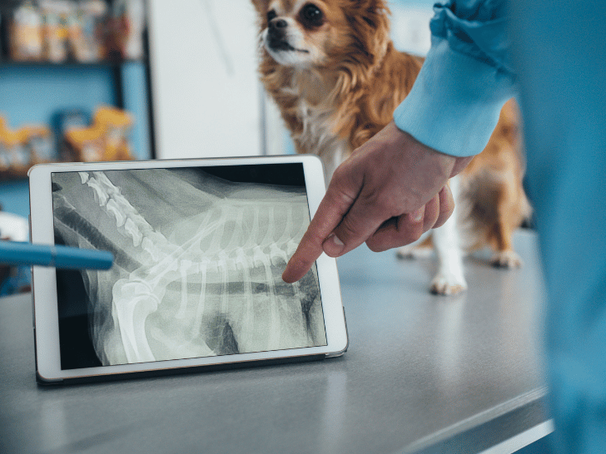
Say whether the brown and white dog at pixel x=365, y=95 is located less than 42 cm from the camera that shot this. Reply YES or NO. NO
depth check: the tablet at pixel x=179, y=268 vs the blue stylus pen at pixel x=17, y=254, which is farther The tablet
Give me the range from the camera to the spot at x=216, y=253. ~57 cm
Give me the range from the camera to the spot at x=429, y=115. ~53 cm
